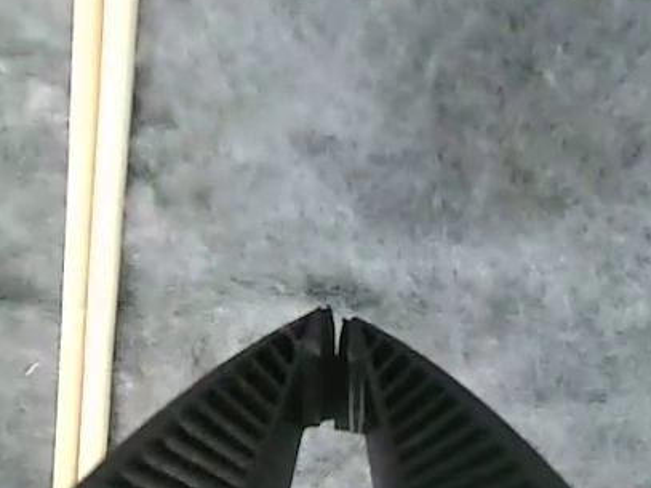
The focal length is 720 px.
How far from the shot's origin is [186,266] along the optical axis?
153 mm

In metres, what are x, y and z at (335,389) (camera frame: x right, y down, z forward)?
(0.002, 0.025, 0.125)

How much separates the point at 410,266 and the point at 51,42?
3.20 inches

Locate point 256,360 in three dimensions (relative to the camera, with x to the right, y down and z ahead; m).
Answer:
(-0.011, 0.018, 0.116)

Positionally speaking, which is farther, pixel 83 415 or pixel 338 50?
pixel 83 415

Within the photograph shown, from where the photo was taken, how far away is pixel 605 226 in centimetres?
13.7

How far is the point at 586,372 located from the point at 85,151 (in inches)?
4.33

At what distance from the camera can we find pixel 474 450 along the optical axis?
0.315ft

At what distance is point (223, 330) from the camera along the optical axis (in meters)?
0.156

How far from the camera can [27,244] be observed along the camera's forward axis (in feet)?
0.515

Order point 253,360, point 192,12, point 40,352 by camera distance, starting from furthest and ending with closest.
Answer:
1. point 40,352
2. point 192,12
3. point 253,360

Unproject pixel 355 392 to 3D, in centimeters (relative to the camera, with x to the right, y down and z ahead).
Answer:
(0.5, 2.4, 11.8)

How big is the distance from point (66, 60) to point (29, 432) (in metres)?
0.086

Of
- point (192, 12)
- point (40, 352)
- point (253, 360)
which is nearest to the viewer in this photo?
point (253, 360)

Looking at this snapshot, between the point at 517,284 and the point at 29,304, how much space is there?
10.4 cm

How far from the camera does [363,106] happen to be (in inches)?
5.37

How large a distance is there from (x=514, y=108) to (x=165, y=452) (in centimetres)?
8.4

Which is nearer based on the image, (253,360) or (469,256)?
(253,360)

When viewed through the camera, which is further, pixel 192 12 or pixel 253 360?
pixel 192 12

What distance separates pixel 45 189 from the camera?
15.2cm

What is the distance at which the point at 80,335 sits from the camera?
15.8 centimetres

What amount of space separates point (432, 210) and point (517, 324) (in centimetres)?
3.0

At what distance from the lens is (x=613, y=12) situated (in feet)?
0.405
